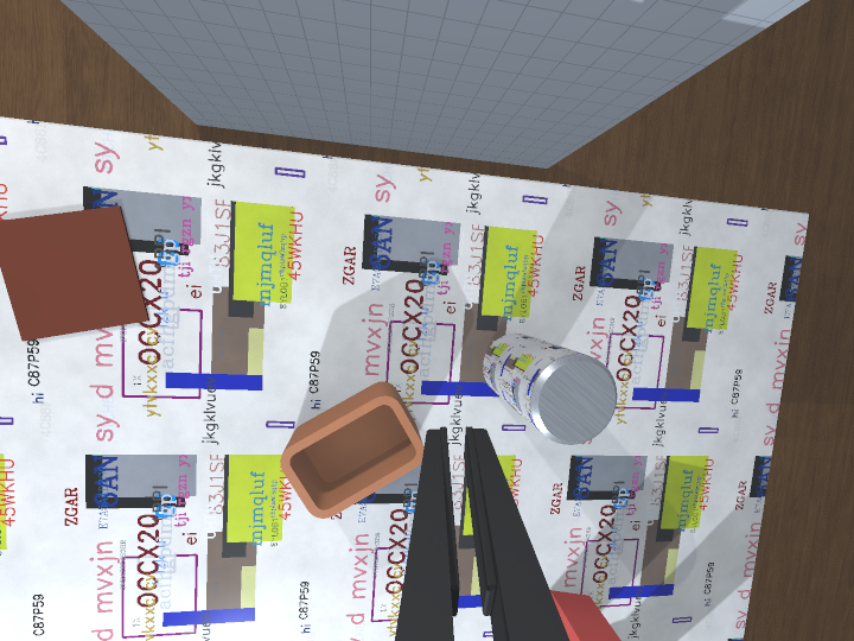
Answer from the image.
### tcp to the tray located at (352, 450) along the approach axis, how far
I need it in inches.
6.5 in.

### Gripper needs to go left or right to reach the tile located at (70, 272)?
Left.

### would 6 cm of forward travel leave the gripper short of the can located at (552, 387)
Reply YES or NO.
YES.

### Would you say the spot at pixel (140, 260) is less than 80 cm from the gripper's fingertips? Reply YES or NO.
YES.

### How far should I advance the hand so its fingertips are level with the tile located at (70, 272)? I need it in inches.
8.5 in.

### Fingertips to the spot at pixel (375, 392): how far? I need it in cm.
22.6 cm.

